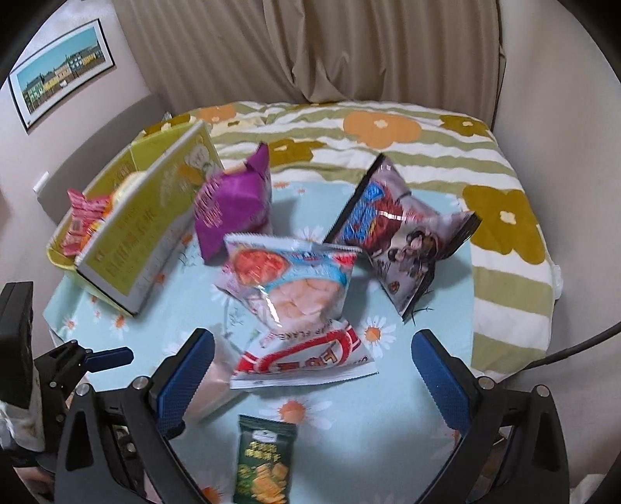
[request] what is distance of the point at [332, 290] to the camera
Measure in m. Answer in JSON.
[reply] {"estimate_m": 0.161}
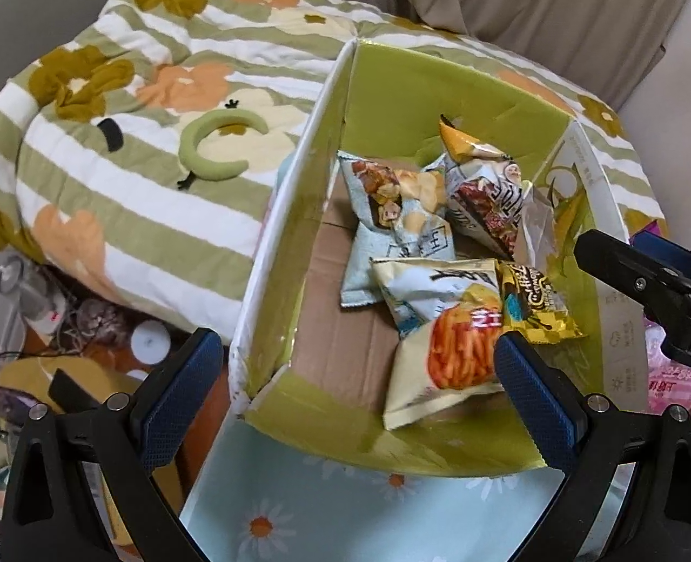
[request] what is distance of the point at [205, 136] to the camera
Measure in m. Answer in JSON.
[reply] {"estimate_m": 0.576}
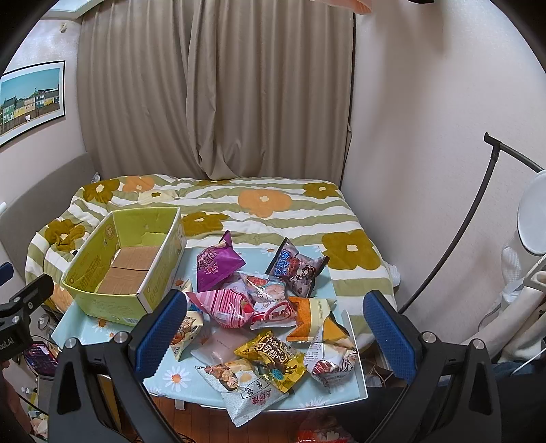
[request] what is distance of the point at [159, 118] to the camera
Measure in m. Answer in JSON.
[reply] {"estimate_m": 1.185}
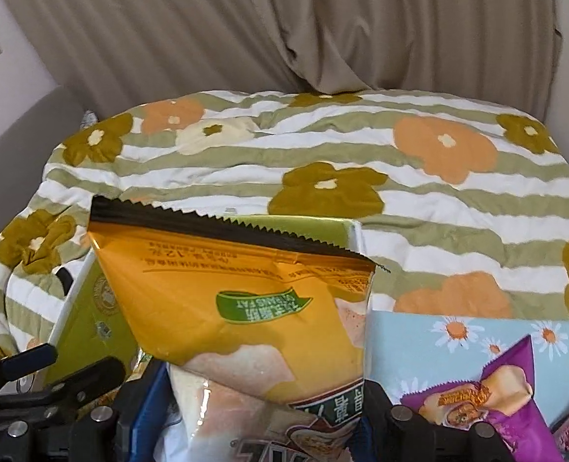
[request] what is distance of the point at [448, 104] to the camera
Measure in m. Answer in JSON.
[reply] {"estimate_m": 0.867}
